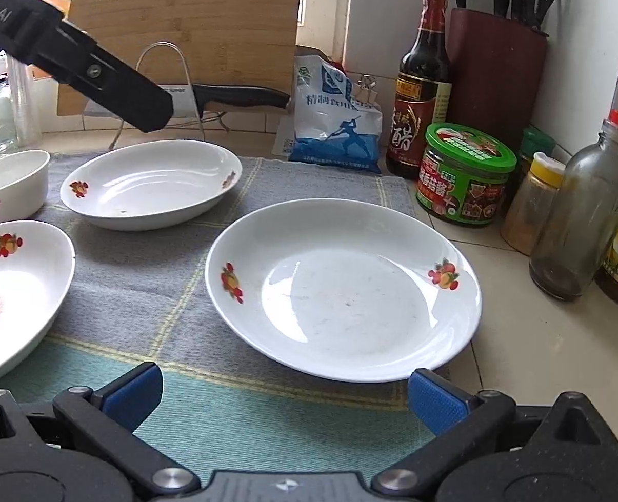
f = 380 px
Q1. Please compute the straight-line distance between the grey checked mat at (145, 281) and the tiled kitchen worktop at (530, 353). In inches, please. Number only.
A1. 11.4

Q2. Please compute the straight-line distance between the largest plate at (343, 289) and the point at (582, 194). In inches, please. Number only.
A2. 8.5

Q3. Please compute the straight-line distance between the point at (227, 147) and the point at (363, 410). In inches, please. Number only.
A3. 16.1

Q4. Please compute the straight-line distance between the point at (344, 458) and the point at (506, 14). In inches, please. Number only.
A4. 21.4

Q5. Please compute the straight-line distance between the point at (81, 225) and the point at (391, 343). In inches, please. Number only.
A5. 11.6

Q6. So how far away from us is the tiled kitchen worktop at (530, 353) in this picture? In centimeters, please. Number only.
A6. 24.1

